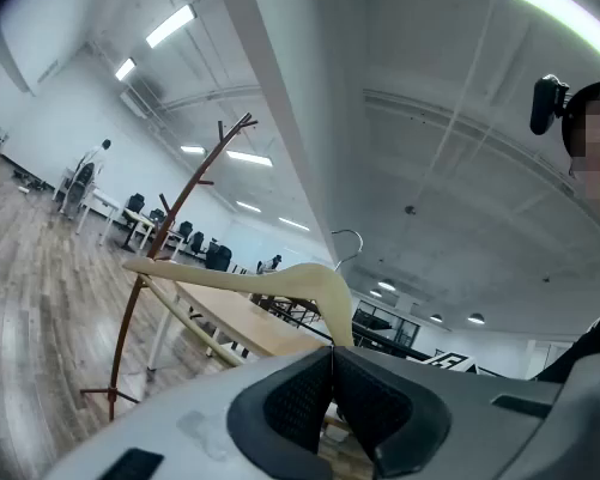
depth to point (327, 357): 0.09 metres
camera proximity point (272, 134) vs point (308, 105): Point (308, 105)
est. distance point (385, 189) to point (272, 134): 2.53 metres
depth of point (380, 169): 2.70 metres
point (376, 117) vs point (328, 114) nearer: Point (328, 114)
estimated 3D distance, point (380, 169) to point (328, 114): 1.55 metres
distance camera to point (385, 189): 3.01 metres
